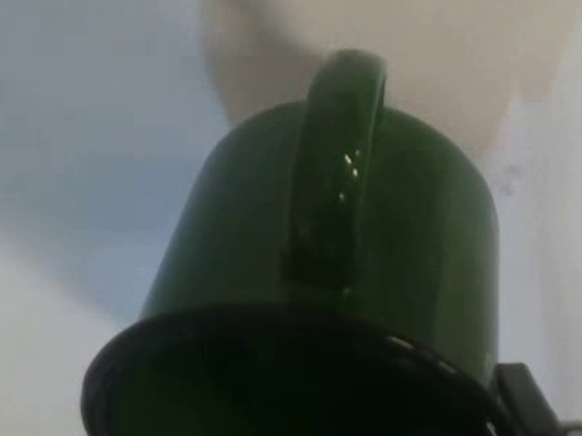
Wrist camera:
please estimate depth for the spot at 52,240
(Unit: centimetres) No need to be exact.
28 cm.
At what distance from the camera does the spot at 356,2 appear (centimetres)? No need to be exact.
24 cm.
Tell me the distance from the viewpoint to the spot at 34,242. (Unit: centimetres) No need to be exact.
28 cm.
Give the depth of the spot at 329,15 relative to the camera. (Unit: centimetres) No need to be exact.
24 cm.
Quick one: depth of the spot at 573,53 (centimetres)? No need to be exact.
24 cm.
